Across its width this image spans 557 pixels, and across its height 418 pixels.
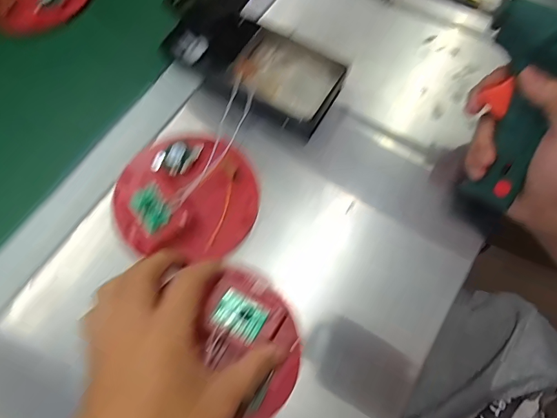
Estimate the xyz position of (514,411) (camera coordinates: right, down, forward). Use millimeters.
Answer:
(217, 187, 355)

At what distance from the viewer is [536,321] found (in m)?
0.408

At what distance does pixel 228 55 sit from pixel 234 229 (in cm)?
18.8

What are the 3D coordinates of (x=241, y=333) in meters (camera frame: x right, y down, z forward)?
(-0.026, 0.088, 0.287)

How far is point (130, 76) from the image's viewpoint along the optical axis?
1.803 feet

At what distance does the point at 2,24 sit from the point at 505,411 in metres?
0.630

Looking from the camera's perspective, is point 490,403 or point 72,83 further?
point 72,83

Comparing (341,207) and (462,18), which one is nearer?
(462,18)

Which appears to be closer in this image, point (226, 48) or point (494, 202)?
point (494, 202)

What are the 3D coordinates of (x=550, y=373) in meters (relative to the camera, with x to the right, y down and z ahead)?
(0.256, 0.155, 0.360)

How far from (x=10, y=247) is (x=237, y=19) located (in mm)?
404

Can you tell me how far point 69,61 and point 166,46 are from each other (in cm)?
20.8

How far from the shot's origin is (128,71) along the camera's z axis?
550mm

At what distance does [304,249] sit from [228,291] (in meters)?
0.311

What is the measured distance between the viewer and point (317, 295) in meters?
0.618

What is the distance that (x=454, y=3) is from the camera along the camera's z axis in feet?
0.953

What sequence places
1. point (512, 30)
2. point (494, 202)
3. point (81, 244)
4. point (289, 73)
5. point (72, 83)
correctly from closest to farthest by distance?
point (512, 30), point (494, 202), point (81, 244), point (289, 73), point (72, 83)

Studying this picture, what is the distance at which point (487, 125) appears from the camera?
0.295m

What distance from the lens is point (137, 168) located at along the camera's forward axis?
0.363 metres

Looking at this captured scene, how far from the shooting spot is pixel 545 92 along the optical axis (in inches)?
10.45

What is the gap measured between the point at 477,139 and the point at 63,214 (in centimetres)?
51.2

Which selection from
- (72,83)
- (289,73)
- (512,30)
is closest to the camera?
(512,30)

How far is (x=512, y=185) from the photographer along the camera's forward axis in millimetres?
297
